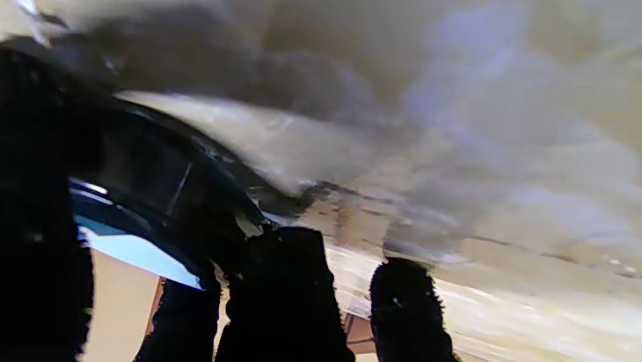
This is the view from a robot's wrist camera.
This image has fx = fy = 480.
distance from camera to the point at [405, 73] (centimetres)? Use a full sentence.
The z-distance from the camera to the point at [405, 73] is 6.0 centimetres.
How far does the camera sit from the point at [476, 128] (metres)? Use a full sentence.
From where the picture was taken, the point at [476, 128] is about 0.068 metres away.
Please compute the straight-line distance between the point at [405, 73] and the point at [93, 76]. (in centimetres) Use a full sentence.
The segment joining the point at [405, 73] and the point at [93, 76] has a length of 6.0 centimetres.
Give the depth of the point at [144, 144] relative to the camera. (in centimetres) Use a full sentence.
Relative to the camera, the point at [144, 144] sits at a depth of 9.5 centimetres.
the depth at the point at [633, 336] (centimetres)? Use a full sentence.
Along the camera's viewing axis, the point at [633, 336] is 15.3 centimetres out.
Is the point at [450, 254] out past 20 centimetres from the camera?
Nope.
